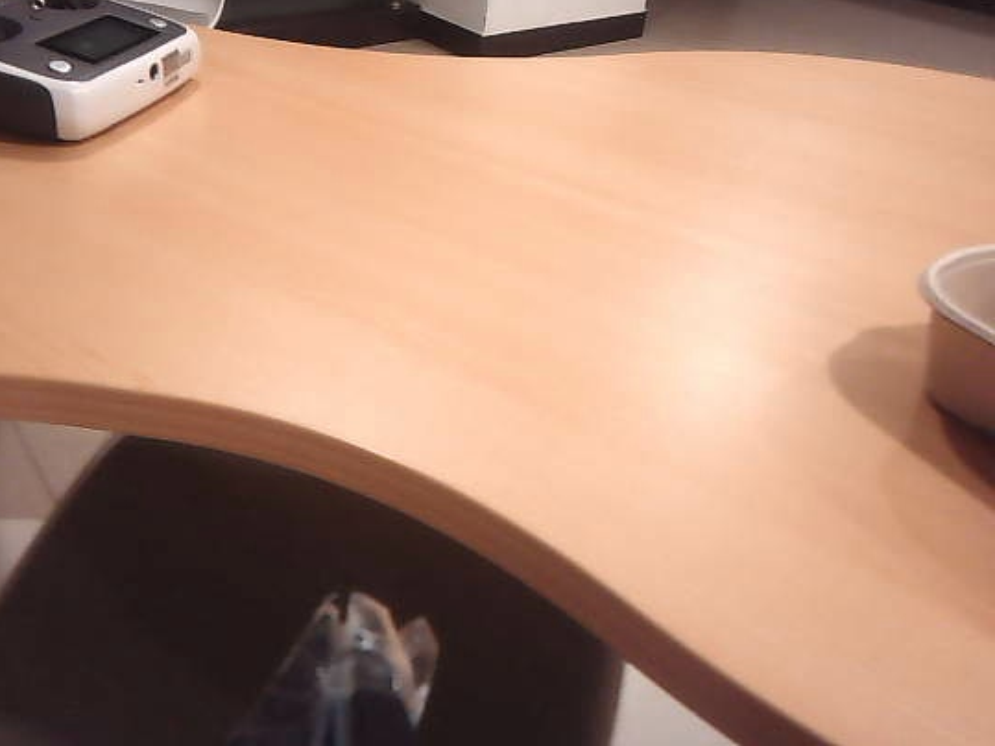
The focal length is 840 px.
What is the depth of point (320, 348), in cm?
37.1
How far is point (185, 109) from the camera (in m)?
0.607
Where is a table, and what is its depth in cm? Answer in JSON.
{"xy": [514, 283], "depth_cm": 42.9}
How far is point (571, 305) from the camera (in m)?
0.413
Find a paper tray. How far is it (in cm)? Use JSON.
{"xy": [962, 333], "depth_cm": 33.1}
